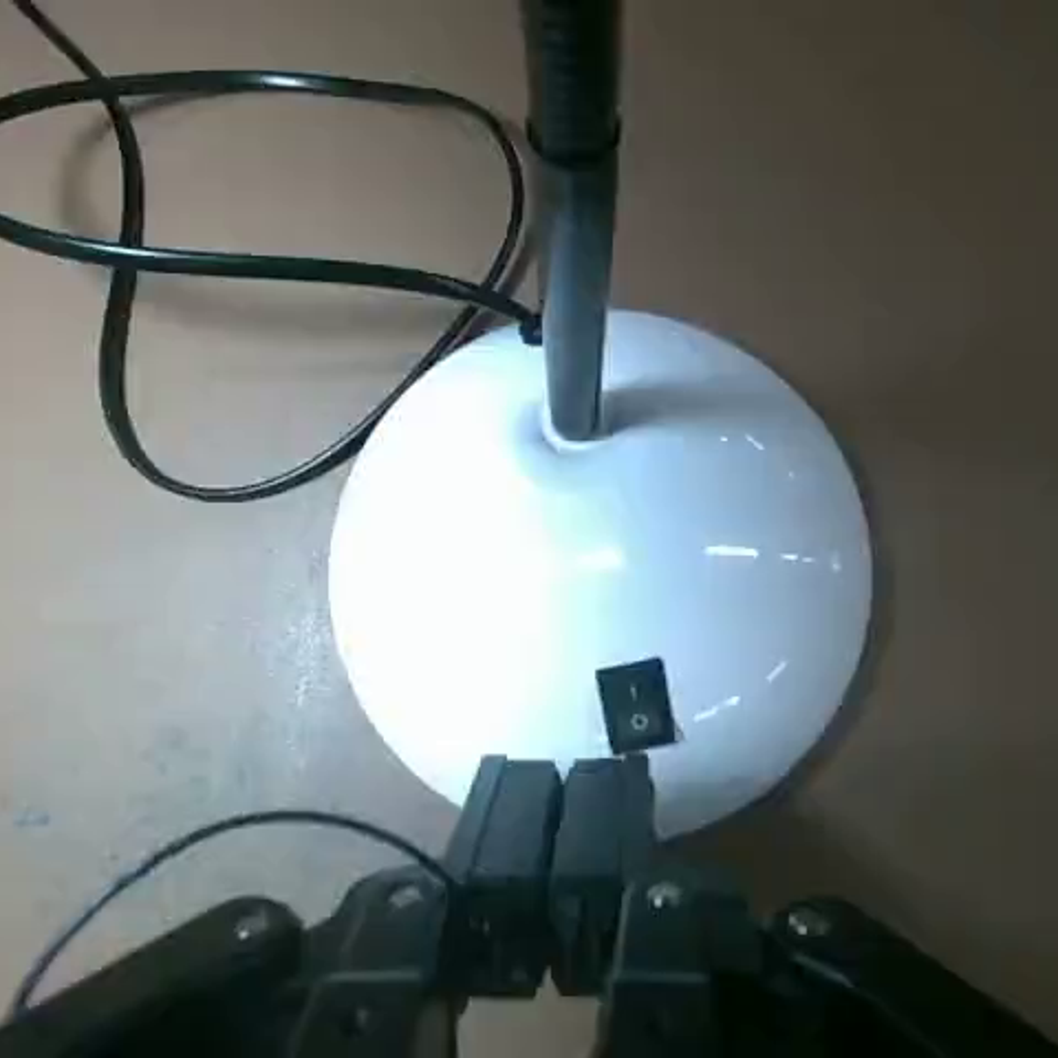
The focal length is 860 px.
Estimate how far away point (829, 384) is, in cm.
24.1
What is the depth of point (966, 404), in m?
0.24
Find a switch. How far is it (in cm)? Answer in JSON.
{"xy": [635, 704], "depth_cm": 19.2}
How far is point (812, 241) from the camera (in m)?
0.25
